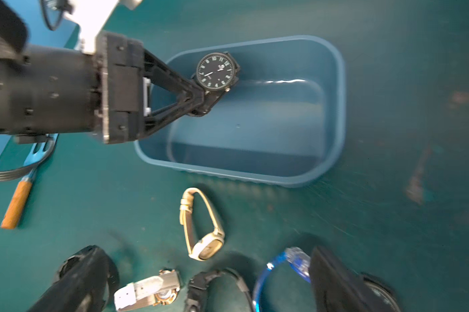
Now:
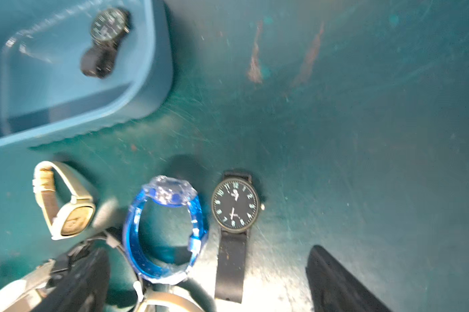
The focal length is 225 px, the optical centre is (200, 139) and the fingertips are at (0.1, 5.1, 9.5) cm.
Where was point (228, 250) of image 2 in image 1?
out of view
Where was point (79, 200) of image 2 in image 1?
[218, 234]
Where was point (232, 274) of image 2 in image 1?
out of view
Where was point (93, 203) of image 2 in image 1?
[223, 240]
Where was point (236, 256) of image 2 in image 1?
out of view
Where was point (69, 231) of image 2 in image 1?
[202, 256]
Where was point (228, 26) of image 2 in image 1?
[390, 140]
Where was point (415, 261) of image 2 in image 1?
out of view
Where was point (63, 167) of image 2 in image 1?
[207, 199]
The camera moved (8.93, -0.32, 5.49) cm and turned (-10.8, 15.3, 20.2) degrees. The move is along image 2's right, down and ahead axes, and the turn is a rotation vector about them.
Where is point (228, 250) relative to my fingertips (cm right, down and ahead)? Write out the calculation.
Same point in image 1: out of view, so can't triangulate
Depth ≈ 18.5 cm
Right of the camera ≈ 2.3 cm
Down from the camera ≈ 8.5 cm
Offset = (right, down, depth) - fingertips = (2.3, 8.5, 18.5) - (0.1, 5.1, 9.5) = (2.2, 3.4, 9.0) cm
Between the fingers? no
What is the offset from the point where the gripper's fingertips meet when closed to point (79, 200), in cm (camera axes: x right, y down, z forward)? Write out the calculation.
Same point in image 1: (218, 234)
Lens distortion: small
Without the rotation = (218, 234) rotated by (10.8, -15.3, -20.2) degrees = (182, 187)
Disparity in x = 182 - 79 = 103 px
Pixels from centre = 182 - 200 = -18 px
Depth = (focal length * move right - pixels from centre * move ahead) / disparity = (225 * 8.93 - (-18) * 5.49) / 103 = (2009.25 - (-98.82)) / 103 = 2108.07 / 103 = 20.5 cm
Right of the camera ≈ -11.1 cm
Down from the camera ≈ 5.2 cm
Offset = (right, down, depth) - fingertips = (-11.1, 5.2, 20.5) - (0.1, 5.1, 9.5) = (-11.2, 0.1, 11.0) cm
Between the fingers? no
